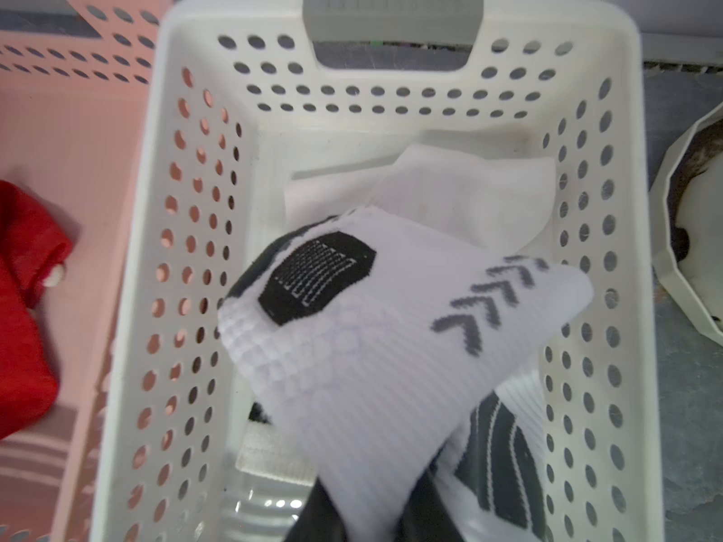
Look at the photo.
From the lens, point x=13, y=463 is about 20.9 cm away.
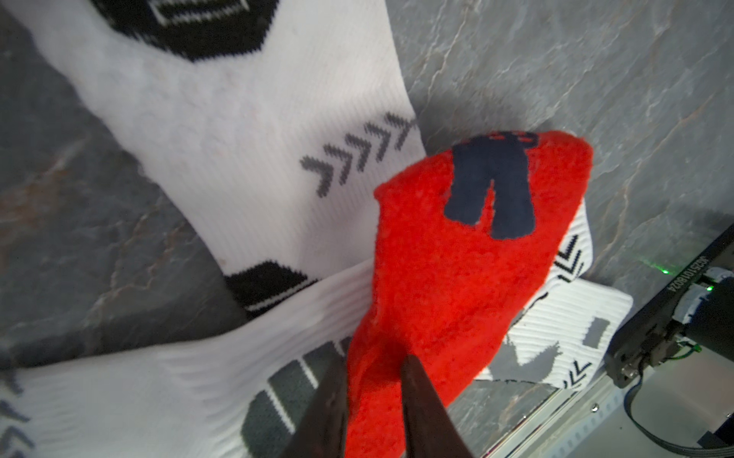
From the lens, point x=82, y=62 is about 6.1 cm away.
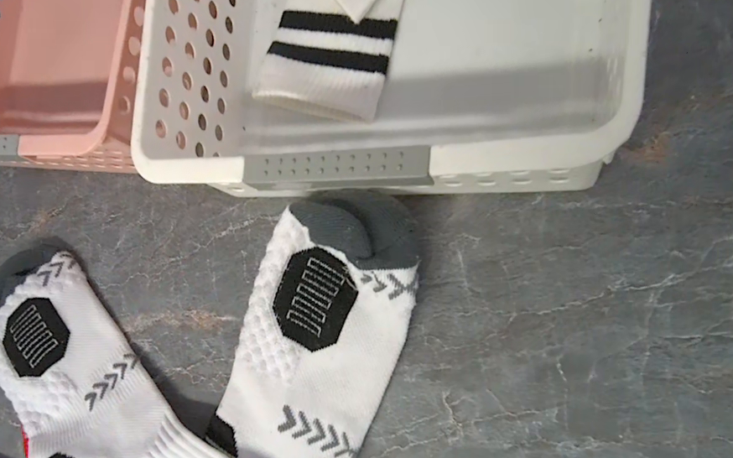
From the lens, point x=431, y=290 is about 29.4 cm away.
